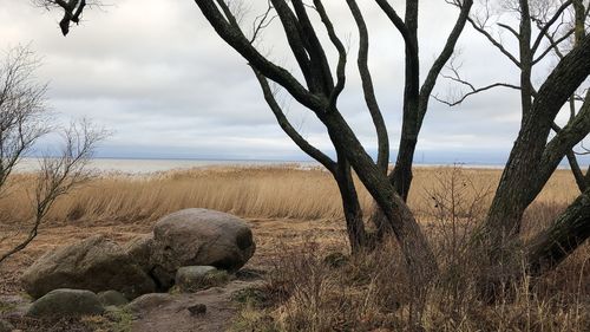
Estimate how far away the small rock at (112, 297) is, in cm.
712.1
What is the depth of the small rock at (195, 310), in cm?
578.1
